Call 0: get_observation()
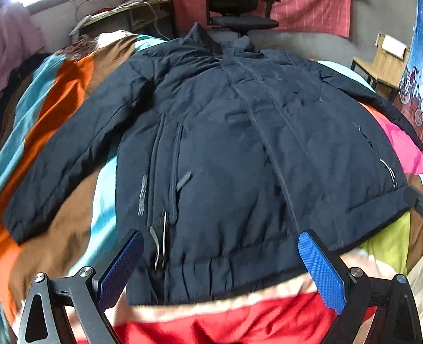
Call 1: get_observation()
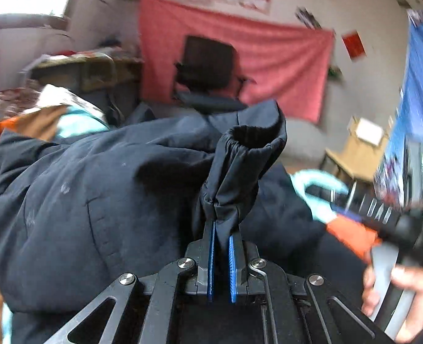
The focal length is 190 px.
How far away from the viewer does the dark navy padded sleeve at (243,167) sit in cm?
Estimated at 8.9 centimetres.

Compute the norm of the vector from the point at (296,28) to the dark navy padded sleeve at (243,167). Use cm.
About 196.9 centimetres apart.

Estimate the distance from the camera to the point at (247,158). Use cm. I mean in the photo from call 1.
About 8.7 centimetres.

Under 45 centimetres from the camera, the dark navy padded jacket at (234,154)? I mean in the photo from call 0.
Yes

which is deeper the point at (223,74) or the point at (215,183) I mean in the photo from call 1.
The point at (223,74) is deeper.

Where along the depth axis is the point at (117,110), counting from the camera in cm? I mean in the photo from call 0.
About 34.8 centimetres.

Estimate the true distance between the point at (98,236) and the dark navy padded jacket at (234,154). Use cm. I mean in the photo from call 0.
23.6 centimetres

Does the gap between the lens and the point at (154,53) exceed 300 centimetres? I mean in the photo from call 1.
No

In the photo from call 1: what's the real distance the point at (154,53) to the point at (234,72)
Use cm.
The distance is about 70.7 centimetres.

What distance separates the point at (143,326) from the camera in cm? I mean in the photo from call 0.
16.7 centimetres from the camera.

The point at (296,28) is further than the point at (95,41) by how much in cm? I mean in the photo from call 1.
Estimated 33.3 centimetres.

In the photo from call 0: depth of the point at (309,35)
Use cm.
135.7 centimetres, roughly.

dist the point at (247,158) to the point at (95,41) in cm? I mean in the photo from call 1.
Around 156.3 centimetres.

